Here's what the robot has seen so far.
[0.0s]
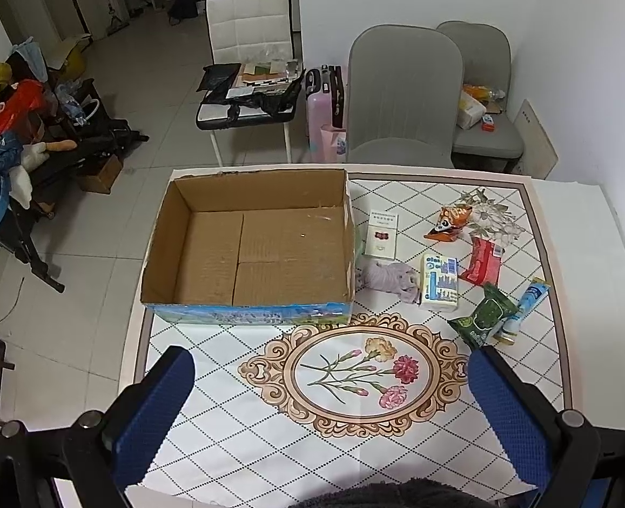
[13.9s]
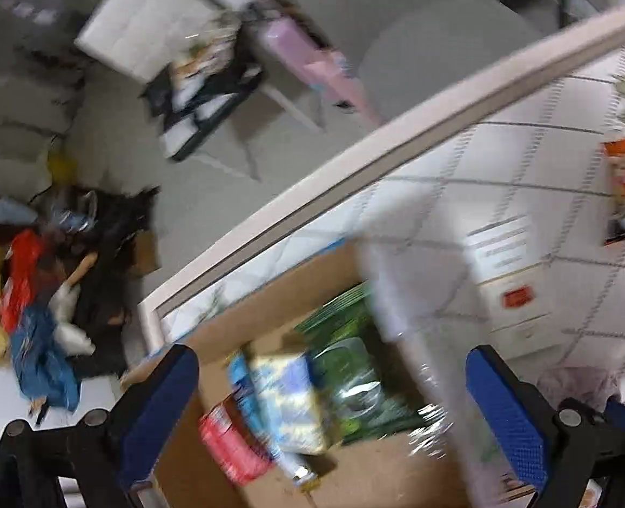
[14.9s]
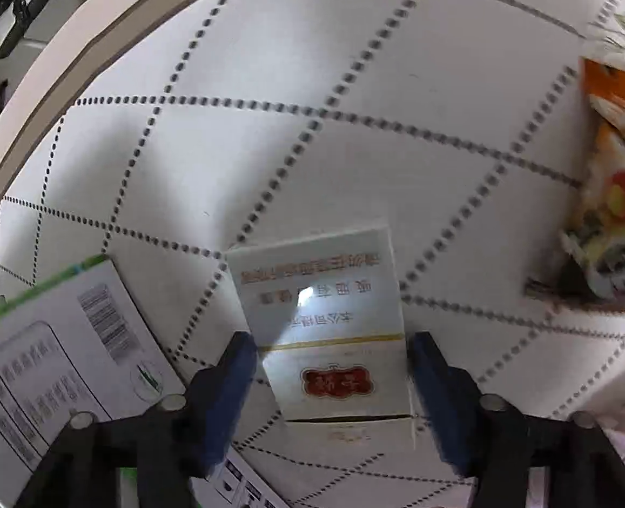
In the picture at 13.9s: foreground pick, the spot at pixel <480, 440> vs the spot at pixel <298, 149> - The spot at pixel <480, 440>
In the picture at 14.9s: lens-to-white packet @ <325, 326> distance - 9.6cm
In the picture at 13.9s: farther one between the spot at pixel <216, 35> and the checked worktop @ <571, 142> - The spot at pixel <216, 35>
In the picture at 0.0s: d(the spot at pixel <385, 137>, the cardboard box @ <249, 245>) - 76.4cm
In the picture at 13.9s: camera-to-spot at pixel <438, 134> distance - 26.6cm
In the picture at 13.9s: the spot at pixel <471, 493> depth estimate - 21.1cm
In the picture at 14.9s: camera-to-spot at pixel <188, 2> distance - 7.4cm
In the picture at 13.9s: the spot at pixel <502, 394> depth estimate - 7.9cm
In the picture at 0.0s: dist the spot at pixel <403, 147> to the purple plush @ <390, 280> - 75.9cm
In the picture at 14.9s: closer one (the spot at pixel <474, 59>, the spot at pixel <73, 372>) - The spot at pixel <474, 59>
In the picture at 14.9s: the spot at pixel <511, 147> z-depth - 7.2cm
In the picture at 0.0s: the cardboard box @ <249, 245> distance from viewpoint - 63.7cm
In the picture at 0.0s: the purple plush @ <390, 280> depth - 55.1cm
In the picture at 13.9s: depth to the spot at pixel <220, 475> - 37.2cm
